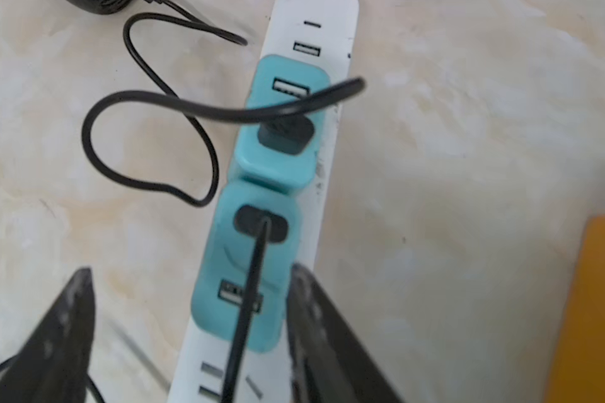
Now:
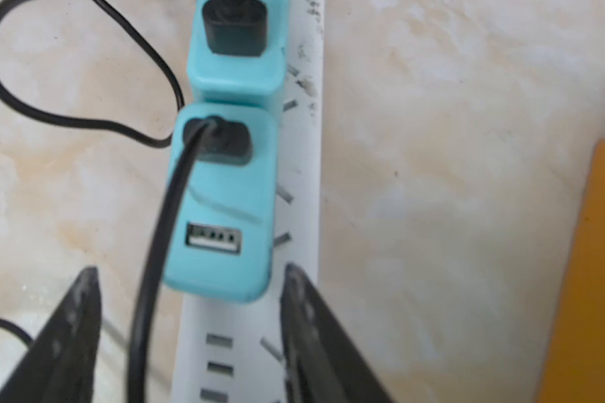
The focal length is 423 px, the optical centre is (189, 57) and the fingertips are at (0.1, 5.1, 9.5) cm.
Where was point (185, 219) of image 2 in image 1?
[220, 277]
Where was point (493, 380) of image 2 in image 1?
out of view
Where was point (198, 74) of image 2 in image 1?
[244, 157]
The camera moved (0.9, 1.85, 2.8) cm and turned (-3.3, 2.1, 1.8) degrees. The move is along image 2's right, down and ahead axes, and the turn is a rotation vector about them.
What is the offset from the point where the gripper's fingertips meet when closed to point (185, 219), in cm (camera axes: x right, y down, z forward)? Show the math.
Same point in image 1: (220, 277)
Lens distortion: small
Corrected for the turn = (220, 277) rotated by (3.3, -2.1, -1.8) degrees = (210, 246)
Parallax in y = 246 - 219 = 27 px
Pixels from centre = 246 - 57 = 189 px
Depth = (focal length · move down - pixels from centre · move ahead) / parallax = (423 · 1.85 - 189 · 2.8) / 27 = (782.55 - 529.2) / 27 = 253.35 / 27 = 9.4 cm
Right of the camera ≈ -0.1 cm
Down from the camera ≈ 3.4 cm
From the fingertips = (right, down, depth) - fingertips = (-0.1, 3.4, 9.4) - (0.1, 5.1, 9.5) = (-0.2, -1.7, -0.1) cm
Is that point where the fingertips would close? maybe
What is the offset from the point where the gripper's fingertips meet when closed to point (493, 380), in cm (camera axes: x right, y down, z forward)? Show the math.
Same point in image 1: out of view, so can't triangulate
Depth ≈ 14.0 cm
Right of the camera ≈ 10.1 cm
Down from the camera ≈ 10.0 cm
From the fingertips = (right, down, depth) - fingertips = (10.1, 10.0, 14.0) - (0.1, 5.1, 9.5) = (10.0, 4.9, 4.5) cm
Is that point where the fingertips would close? no
